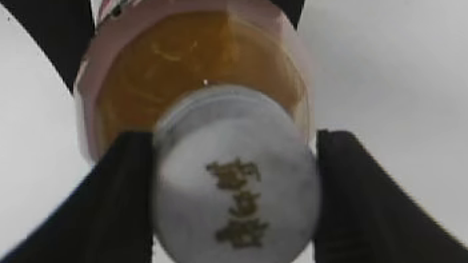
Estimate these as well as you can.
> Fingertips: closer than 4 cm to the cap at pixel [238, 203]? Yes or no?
Yes
